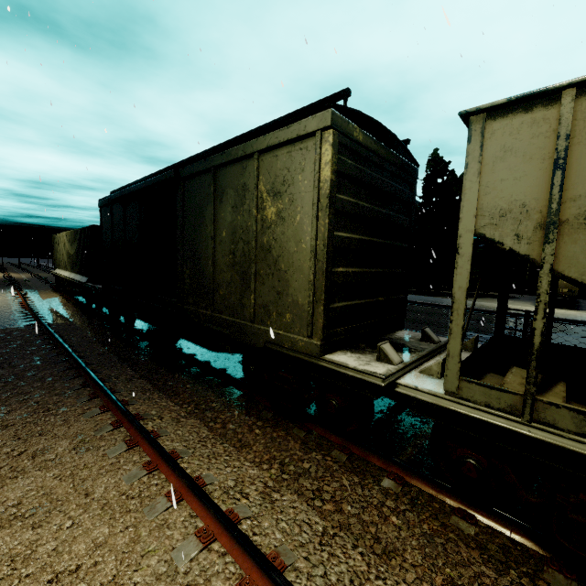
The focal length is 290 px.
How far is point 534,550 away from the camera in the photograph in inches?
117

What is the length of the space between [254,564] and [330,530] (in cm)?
97

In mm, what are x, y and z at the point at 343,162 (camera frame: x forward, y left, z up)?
(4164, -722, 1854)

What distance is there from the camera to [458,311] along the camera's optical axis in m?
3.01

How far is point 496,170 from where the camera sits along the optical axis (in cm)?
274

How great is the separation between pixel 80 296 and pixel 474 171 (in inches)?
908

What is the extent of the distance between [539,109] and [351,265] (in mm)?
2694

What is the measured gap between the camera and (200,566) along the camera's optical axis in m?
2.69

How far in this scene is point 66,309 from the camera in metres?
14.9

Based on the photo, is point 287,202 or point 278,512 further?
point 287,202

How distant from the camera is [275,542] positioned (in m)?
2.95

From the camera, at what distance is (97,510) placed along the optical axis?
10.6ft

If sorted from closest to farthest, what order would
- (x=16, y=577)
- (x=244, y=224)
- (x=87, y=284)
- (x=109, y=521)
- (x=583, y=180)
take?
(x=583, y=180) < (x=16, y=577) < (x=109, y=521) < (x=244, y=224) < (x=87, y=284)

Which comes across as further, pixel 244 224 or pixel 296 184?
pixel 244 224

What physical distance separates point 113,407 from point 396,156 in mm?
6818

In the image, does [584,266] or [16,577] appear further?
[16,577]

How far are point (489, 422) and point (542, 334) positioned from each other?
39.0 inches

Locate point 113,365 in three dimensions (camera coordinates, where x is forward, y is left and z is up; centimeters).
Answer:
(764, 467, -190)

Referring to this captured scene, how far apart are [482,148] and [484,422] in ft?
8.75

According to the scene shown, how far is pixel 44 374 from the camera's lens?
676 centimetres

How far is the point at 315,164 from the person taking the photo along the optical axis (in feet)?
13.4

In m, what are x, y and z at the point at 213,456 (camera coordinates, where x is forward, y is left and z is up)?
(4.27, 1.15, -2.38)

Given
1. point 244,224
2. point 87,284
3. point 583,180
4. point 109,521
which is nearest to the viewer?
point 583,180
